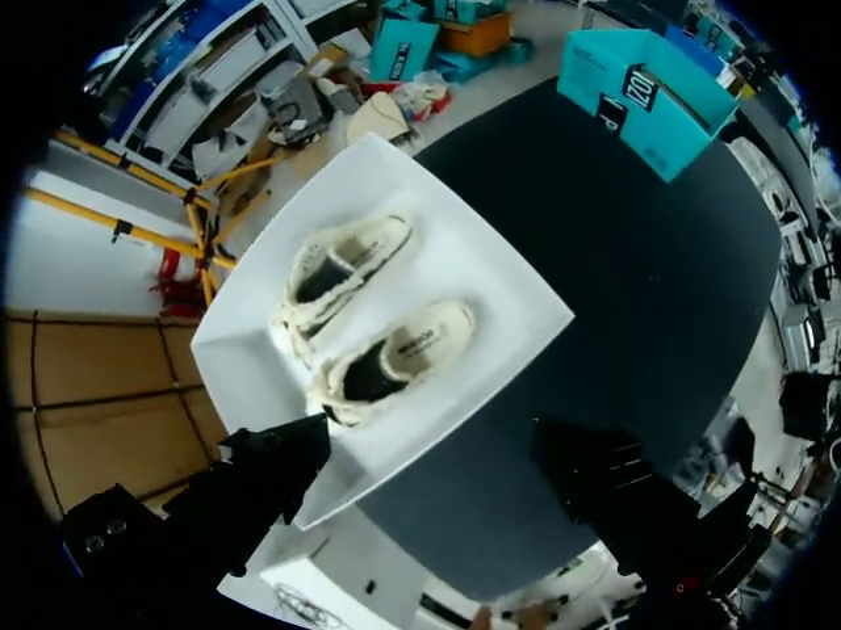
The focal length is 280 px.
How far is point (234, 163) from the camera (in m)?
1.37
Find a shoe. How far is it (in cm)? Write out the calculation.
Location: (355, 386)
Opposite edges: (378, 335), (412, 388)
Size in pixels = sqrt((412 - 378)^2 + (388 - 335)^2) = 63 px
True size ≈ 7.0 cm
Distance = focal length * true size / size in pixels = 280 * 7.0 / 63 = 31.1 cm
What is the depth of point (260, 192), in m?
1.41
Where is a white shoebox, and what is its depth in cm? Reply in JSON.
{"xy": [255, 379], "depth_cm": 37.7}
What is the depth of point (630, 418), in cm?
30.6
